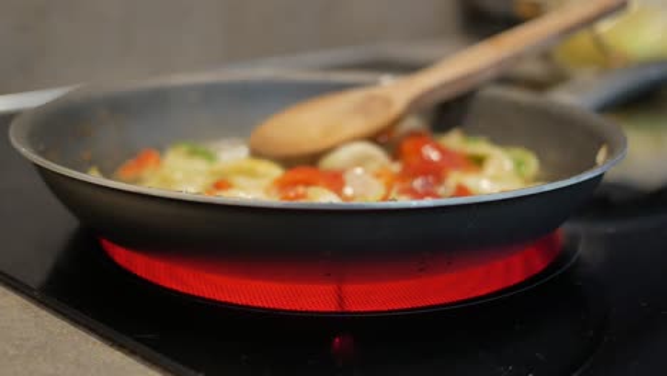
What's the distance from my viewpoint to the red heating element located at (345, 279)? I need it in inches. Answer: 21 in.
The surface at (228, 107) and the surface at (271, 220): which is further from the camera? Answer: The surface at (228, 107).
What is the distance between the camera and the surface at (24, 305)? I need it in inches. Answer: 21 in.
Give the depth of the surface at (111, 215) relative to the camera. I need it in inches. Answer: 21 in.
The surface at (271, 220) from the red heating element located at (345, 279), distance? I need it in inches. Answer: 2 in.
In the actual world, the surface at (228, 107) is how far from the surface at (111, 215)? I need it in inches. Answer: 9 in.
